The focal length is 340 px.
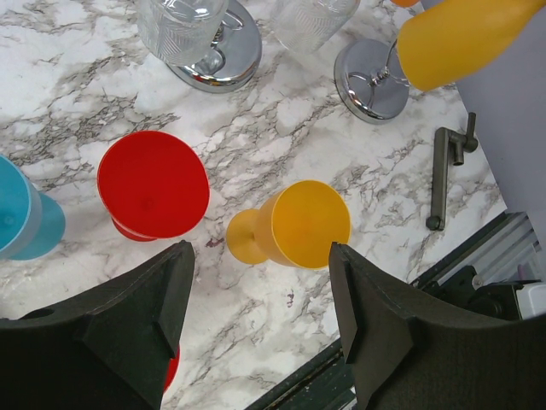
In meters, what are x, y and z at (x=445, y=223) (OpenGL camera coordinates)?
(0.313, -0.026, -0.612)

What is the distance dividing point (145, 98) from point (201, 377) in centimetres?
35.6

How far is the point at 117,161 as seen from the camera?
25.4 centimetres

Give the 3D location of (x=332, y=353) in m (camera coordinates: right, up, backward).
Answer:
(0.082, -0.210, -0.487)

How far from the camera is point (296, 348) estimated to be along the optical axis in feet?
1.519

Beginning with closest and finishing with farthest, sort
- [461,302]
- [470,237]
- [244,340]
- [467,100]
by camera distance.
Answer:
[244,340]
[461,302]
[470,237]
[467,100]

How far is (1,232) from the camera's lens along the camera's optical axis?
287 mm

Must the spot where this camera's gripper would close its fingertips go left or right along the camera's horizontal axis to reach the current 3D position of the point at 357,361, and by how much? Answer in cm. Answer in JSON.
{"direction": "right", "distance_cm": 3.3}

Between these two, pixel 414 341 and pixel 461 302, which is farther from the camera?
pixel 461 302

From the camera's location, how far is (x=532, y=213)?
687mm

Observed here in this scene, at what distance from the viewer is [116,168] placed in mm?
255

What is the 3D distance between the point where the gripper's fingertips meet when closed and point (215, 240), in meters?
0.297

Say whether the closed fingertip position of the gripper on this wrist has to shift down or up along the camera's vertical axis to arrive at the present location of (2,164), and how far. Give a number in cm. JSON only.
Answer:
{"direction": "up", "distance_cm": 4.9}

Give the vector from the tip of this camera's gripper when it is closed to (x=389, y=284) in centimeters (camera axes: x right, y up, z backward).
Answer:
(3.9, -0.3, 5.3)

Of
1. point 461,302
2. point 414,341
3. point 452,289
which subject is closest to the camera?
point 414,341

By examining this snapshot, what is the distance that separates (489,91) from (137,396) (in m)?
0.780

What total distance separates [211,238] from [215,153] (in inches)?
4.52

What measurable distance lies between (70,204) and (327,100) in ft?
1.290

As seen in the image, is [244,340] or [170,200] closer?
[170,200]

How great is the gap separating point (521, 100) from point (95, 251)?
29.41 inches

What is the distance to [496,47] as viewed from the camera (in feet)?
1.019

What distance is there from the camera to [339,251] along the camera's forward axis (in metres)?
0.138

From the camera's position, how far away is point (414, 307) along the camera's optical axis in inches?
3.06

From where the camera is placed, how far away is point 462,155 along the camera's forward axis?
617 mm

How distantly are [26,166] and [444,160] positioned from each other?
2.059 ft

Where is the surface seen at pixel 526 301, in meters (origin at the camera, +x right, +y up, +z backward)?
(0.329, -0.121, -0.433)

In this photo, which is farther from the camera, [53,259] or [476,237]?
[476,237]
